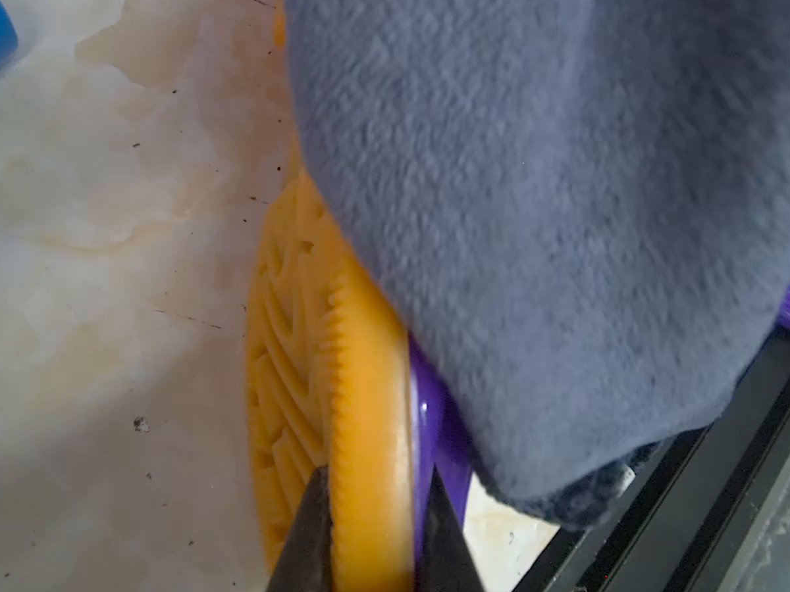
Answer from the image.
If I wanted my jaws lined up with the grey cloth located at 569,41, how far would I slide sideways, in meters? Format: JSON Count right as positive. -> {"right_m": 0.028}
